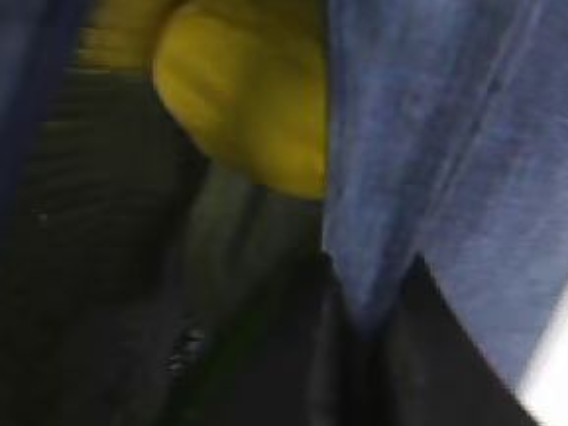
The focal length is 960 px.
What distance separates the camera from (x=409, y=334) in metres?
0.10

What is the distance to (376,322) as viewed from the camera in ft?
0.36

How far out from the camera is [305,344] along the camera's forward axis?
0.10 metres

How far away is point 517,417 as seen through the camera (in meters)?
0.08

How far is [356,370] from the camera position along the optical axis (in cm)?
10.9

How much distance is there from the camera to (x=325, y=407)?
0.286 ft

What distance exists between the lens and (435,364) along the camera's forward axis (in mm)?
92
